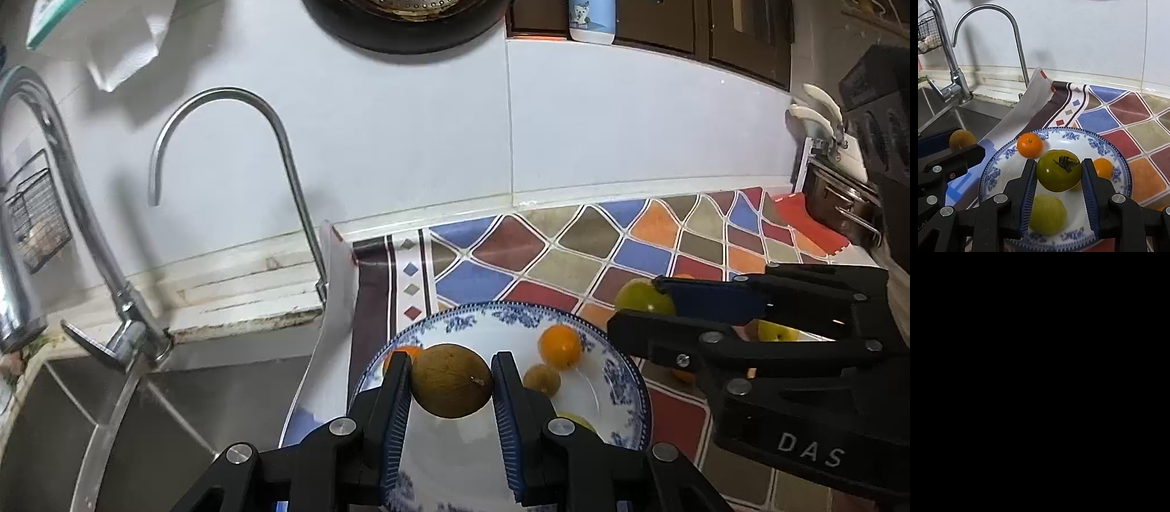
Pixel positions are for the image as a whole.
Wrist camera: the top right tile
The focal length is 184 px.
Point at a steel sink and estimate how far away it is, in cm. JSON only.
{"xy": [943, 115], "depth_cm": 48.6}
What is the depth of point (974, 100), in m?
0.525
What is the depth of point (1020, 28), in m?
0.409
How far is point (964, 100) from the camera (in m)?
0.525
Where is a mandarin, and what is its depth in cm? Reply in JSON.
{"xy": [1030, 145], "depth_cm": 27.8}
